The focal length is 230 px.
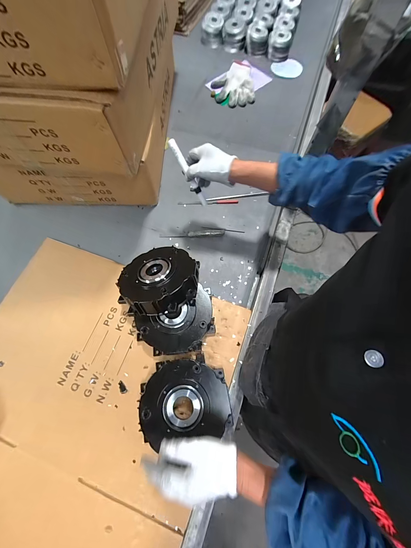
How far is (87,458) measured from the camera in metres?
0.454

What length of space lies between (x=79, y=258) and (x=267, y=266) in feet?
1.625

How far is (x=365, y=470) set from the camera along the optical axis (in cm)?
15.5

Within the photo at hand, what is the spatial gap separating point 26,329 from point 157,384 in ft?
1.175

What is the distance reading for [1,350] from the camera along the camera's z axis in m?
0.527

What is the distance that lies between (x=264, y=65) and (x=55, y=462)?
1.472 m

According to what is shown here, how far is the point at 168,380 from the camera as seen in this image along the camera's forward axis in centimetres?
45.2

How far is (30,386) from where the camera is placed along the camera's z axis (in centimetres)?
49.8

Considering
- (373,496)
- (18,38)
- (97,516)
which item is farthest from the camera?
(97,516)

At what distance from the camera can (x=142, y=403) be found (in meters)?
0.443

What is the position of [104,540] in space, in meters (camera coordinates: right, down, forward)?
(-0.184, 0.484, 0.412)

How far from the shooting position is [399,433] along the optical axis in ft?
0.487

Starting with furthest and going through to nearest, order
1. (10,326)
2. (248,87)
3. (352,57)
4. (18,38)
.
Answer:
(248,87) > (10,326) > (352,57) > (18,38)

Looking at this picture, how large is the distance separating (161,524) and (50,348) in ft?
1.367

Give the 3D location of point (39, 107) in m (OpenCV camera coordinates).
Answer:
(-0.262, -0.263, 0.357)

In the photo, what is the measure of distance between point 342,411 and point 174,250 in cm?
43.5

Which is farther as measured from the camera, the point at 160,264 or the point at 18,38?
the point at 160,264

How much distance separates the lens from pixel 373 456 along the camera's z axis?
0.505 feet

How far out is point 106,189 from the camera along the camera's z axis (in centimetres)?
59.6

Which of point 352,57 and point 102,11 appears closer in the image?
point 102,11

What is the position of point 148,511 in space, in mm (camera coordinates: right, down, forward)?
(-107, 448, 428)

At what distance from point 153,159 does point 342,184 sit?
0.567 meters

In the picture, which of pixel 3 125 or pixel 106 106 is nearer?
pixel 106 106
